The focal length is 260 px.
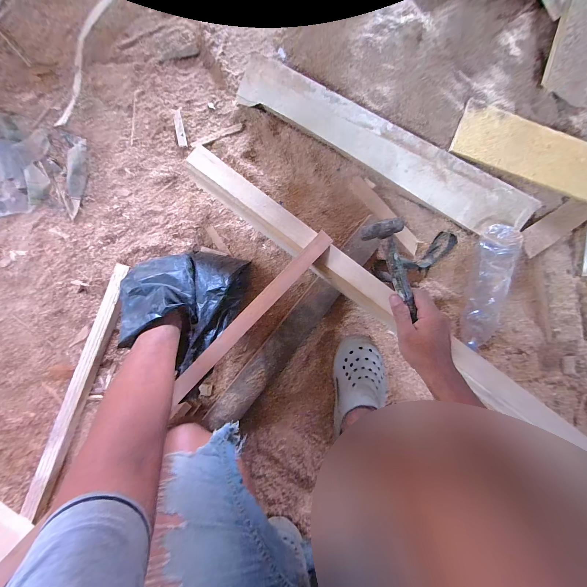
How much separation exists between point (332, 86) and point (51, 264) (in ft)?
2.616

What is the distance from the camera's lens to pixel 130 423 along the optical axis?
0.986 ft

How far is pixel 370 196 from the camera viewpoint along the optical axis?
66.1 centimetres

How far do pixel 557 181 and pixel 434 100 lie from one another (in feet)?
1.330

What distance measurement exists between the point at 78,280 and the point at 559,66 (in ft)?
4.107

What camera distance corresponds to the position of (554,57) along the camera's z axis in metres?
0.598

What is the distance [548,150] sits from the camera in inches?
25.34

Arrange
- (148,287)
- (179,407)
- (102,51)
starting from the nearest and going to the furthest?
(148,287)
(179,407)
(102,51)

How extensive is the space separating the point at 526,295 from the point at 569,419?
0.362 m

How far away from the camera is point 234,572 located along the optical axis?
1.197ft

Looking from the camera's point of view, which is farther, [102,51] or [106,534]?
[102,51]

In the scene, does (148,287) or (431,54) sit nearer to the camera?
(148,287)

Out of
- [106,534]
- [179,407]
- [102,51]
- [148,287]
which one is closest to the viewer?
[106,534]

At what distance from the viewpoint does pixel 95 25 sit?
62.9cm

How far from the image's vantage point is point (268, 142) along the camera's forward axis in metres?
0.642

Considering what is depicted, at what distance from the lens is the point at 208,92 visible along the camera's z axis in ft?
2.109

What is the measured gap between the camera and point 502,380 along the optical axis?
1.678 feet

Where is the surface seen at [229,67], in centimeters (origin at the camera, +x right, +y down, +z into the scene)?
(-16.0, -56.0, 63.6)

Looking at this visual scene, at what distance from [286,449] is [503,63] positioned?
3.605ft

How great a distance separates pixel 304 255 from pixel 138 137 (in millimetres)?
535

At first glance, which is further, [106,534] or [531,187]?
[531,187]

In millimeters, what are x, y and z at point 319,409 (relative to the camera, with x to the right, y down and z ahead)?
(66, 292, 647)

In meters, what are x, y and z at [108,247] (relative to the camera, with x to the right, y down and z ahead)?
(-0.438, -0.109, 0.608)
